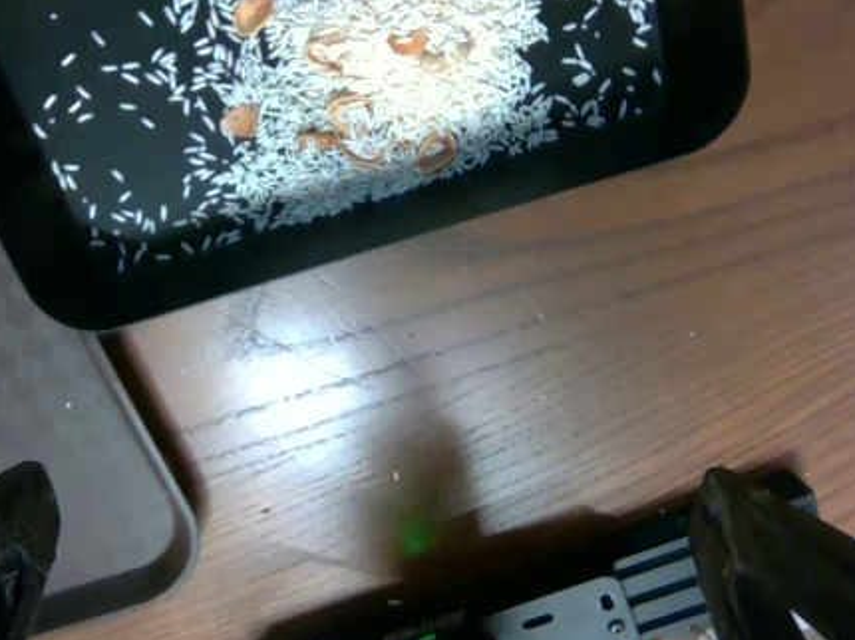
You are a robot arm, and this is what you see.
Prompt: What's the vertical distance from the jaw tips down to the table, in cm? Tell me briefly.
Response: The tips are 19.3 cm up.

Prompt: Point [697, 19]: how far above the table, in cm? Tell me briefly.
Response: Its height is 1.7 cm.

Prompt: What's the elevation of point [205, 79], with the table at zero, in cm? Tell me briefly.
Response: It's 0.0 cm up.

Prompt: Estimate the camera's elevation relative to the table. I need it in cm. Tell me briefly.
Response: It's 27.0 cm up.

